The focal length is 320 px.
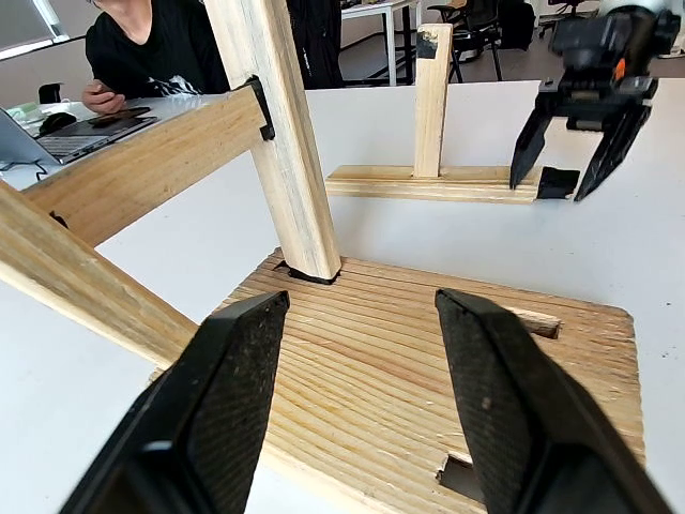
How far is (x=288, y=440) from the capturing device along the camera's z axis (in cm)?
15.5

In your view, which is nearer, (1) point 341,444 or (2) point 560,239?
(1) point 341,444

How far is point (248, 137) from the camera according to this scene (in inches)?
6.28

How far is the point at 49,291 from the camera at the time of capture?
0.320 ft

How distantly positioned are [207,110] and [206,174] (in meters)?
0.026

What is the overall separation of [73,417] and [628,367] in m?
0.319

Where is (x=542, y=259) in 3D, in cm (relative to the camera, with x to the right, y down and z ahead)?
(14.0, -1.3, 24.0)

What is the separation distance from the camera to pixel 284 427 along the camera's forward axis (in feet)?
0.525

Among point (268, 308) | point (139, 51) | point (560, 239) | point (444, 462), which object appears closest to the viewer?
point (268, 308)

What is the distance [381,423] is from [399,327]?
2.33 inches

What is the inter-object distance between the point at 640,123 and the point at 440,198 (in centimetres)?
15.4

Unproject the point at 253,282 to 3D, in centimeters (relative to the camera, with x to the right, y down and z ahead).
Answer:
(-7.2, 0.3, 23.8)

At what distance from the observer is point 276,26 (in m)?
0.147

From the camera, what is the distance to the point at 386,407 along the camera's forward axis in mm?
159

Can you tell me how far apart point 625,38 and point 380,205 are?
213 mm

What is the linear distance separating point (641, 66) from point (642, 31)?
25mm

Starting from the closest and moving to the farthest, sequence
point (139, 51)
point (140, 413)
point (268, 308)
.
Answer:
1. point (140, 413)
2. point (268, 308)
3. point (139, 51)

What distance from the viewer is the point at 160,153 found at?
12.8cm

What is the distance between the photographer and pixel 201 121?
0.139 meters

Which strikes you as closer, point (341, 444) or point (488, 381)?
point (488, 381)

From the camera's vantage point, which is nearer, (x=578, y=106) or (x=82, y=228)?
(x=82, y=228)

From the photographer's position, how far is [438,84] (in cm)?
27.3

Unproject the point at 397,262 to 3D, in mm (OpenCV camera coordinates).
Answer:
(37, -12, 261)
